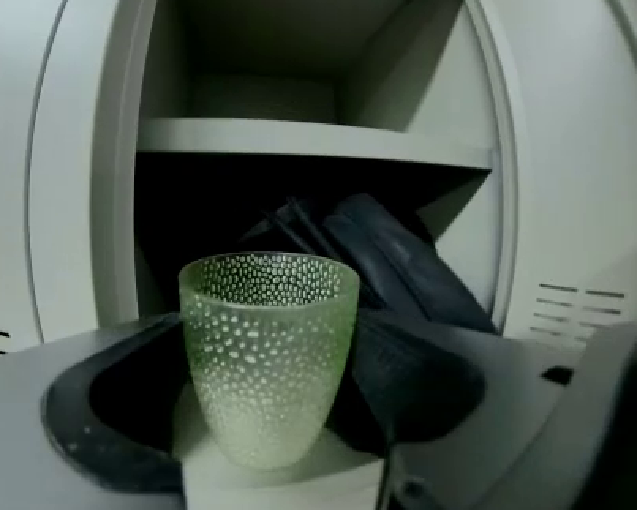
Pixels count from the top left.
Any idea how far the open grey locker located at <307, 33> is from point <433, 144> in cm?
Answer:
approx. 30.5 cm
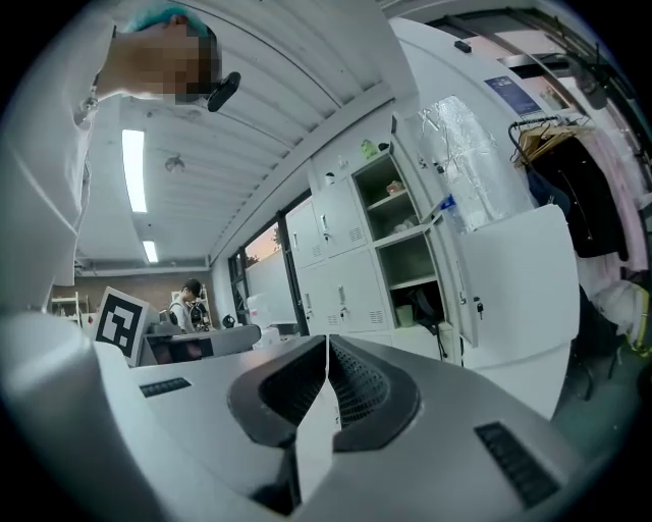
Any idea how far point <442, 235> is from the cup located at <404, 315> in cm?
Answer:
approx. 41.8 cm
